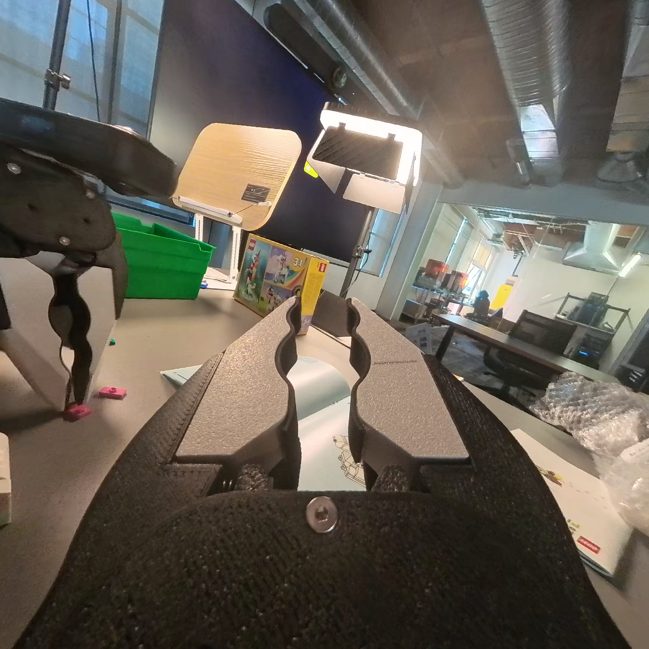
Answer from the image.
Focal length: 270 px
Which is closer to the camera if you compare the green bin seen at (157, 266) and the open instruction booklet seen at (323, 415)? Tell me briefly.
The open instruction booklet, I think.
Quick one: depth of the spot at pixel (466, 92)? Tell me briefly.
Roughly 322.7 centimeters from the viewpoint.
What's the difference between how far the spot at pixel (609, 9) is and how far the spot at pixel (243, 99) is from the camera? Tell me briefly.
I'd say 57.0 centimeters.
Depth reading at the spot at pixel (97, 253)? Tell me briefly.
20.2 centimeters, roughly.
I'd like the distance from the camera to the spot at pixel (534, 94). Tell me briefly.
It's about 241.0 centimeters away.
